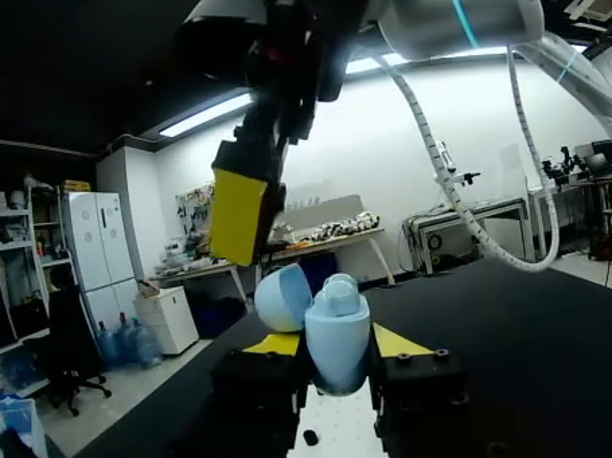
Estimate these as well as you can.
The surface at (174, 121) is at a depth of 311.4cm.
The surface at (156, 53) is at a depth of 256.9cm.
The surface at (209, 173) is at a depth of 349.6cm.
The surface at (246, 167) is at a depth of 11.0cm.
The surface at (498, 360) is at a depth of 22.8cm.
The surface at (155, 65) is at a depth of 275.3cm.
